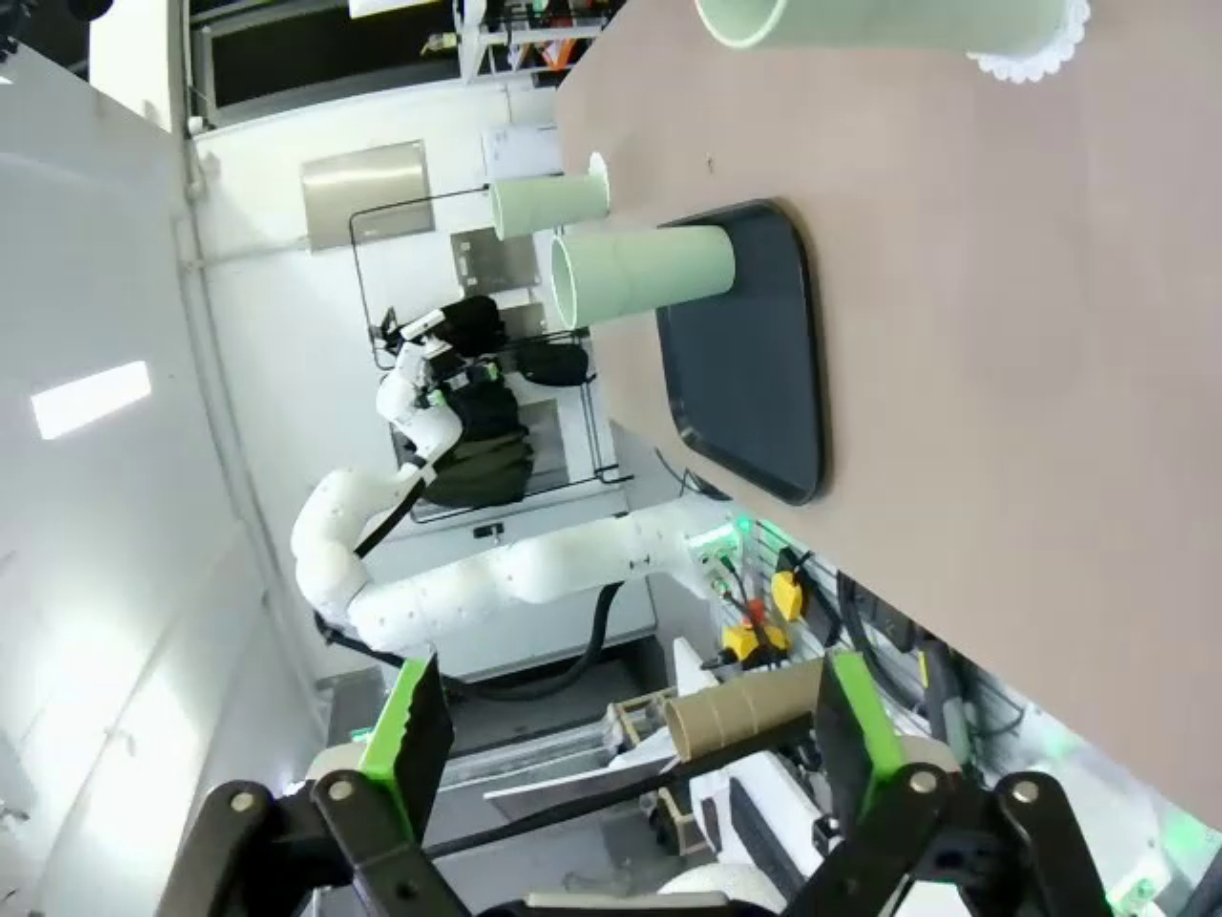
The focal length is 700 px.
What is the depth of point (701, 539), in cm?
109.8
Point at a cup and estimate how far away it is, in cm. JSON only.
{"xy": [613, 276], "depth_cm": 57.4}
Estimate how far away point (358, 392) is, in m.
4.065
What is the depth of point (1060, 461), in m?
0.313
